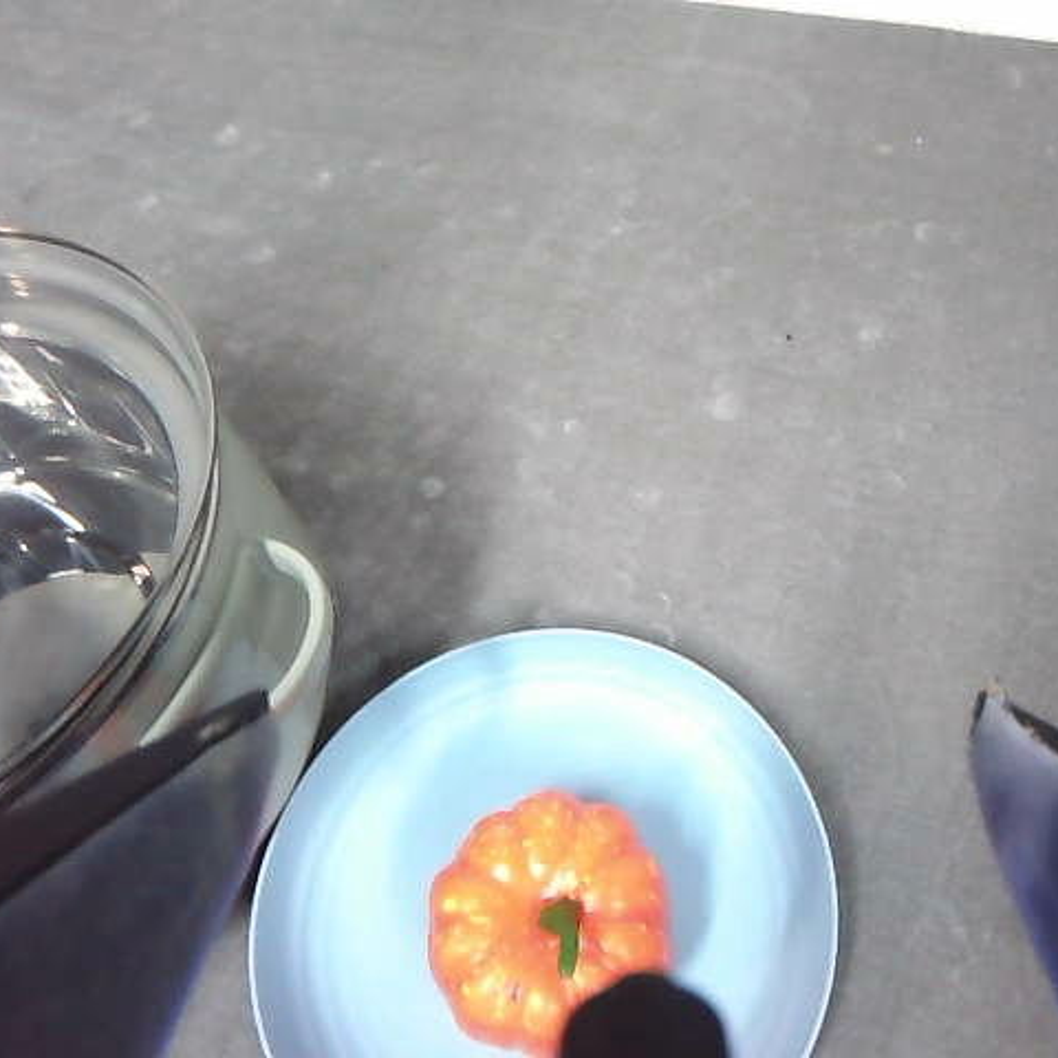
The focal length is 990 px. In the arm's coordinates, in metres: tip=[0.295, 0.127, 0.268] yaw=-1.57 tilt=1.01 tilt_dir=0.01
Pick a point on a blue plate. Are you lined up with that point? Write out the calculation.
Blue plate: pixel (594, 715)
Going straight down, the gripper lands at: (631, 1026)
Error right in the picture ≈ -0.015 m
Error up in the picture ≈ 0.117 m
Picture right, in the arm's axes = (cos(yaw), sin(yaw)) = (cos(-1.57), sin(-1.57)) = (0.001, -1.000)
Picture up, in the arm's axes = (-sin(yaw), cos(yaw)) = (1.000, 0.001)
Move = error right · picture right + error up · picture up = -0.015 · (0.001, -1.000) + 0.117 · (1.000, 0.001) = (0.117, 0.015) m
Target = tip + move = (0.295, 0.127) + (0.117, 0.015) = (0.412, 0.142) m
Length of the move = √(0.117² + 0.015²) = 0.118 m
Lined up (within 0.02 m)? 0.118 ≥ 0.02, so no
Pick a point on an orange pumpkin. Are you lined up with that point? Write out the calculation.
Orange pumpkin: pixel (549, 904)
Going straight down, the gripper lands at: (631, 1026)
Error right in the picture ≈ -0.024 m
Error up in the picture ≈ 0.030 m
Picture right, in the arm's axes = (cos(yaw), sin(yaw)) = (cos(-1.57), sin(-1.57)) = (0.001, -1.000)
Picture up, in the arm's axes = (-sin(yaw), cos(yaw)) = (1.000, 0.001)
Move = error right · picture right + error up · picture up = -0.024 · (0.001, -1.000) + 0.030 · (1.000, 0.001) = (0.030, 0.024) m
Target = tip + move = (0.295, 0.127) + (0.030, 0.024) = (0.325, 0.151) m
Length of the move = √(0.030² + 0.024²) = 0.038 m
Lined up (within 0.02 m)? 0.038 ≥ 0.02, so no
